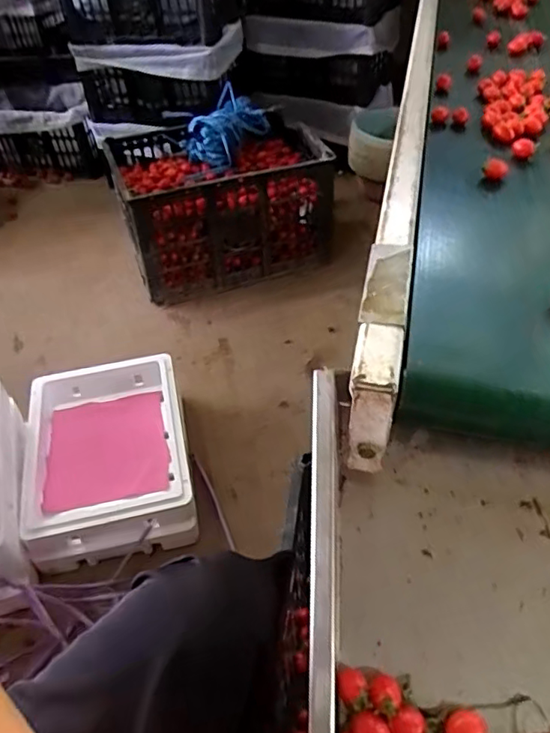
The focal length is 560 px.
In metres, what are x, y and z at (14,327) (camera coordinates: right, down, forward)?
(-0.644, -0.095, 1.386)

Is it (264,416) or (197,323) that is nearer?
(264,416)

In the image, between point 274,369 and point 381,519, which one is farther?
point 274,369

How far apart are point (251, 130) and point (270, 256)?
11.98 inches

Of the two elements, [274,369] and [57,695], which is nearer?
[57,695]

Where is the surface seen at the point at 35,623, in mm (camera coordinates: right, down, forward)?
(-359, 386, 840)

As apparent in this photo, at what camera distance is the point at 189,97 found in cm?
155.5

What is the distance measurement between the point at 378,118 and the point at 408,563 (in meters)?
1.384

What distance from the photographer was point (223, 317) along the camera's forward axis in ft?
4.331

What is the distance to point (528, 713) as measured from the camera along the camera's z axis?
0.420 metres

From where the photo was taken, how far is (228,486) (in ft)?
3.318

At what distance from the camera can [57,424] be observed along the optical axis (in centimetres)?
101.2

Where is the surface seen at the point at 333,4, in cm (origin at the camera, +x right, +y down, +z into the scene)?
(15.7, -96.8, 149.8)

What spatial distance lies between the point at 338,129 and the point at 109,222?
2.348ft

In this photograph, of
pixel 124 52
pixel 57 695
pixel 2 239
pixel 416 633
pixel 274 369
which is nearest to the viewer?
pixel 57 695

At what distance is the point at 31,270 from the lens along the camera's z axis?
1536mm

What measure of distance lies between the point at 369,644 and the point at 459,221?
515mm

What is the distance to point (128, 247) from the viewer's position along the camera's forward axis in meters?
1.518

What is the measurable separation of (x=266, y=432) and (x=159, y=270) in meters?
0.482

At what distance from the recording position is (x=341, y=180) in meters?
1.671

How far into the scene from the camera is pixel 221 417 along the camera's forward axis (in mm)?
1138

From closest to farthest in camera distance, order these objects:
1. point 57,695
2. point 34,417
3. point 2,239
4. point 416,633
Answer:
point 57,695, point 416,633, point 34,417, point 2,239

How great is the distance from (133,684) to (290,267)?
1134mm
